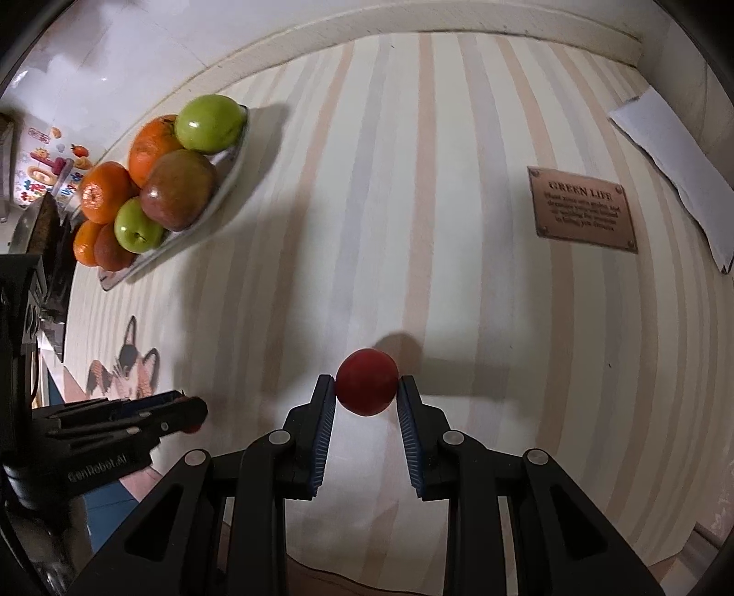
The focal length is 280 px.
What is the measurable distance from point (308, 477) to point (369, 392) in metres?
0.053

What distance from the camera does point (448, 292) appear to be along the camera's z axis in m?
0.140

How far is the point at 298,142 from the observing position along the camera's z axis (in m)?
0.192

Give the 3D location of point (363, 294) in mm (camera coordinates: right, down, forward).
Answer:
(-1, -9, 154)

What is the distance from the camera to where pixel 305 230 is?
0.173 metres

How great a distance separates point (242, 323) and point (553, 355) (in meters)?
0.185

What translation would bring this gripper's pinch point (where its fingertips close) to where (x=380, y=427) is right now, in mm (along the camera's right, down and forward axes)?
(7, 23, 9)

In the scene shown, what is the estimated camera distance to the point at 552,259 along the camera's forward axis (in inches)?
4.93

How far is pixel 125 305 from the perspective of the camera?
24.2 cm

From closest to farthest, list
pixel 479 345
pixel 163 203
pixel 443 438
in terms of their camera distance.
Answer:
1. pixel 443 438
2. pixel 479 345
3. pixel 163 203

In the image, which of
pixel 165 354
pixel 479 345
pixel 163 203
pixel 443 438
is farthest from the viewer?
pixel 165 354

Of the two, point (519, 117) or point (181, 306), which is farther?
point (181, 306)

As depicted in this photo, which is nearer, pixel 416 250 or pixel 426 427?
pixel 426 427

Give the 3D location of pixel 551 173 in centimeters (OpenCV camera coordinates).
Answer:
(11.3, -8.4, 13.0)

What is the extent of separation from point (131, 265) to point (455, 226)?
1.025ft

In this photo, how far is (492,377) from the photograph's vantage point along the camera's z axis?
0.126 metres

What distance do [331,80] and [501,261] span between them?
0.227 meters

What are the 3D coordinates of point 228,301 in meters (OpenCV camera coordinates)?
(-0.096, -0.007, 0.184)

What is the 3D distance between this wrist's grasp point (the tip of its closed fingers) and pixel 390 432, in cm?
2.9

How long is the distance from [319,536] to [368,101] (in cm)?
31.3

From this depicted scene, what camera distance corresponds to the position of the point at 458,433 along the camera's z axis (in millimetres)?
75

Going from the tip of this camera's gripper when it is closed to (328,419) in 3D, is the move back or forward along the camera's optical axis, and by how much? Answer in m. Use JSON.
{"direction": "back", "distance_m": 0.034}

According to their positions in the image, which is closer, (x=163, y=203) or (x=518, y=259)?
(x=518, y=259)

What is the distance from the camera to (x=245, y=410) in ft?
0.543

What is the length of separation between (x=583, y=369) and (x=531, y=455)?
0.083 meters

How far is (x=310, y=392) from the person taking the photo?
15.4 cm

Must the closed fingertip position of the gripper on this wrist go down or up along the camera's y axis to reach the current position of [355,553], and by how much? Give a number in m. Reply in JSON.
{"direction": "down", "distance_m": 0.112}
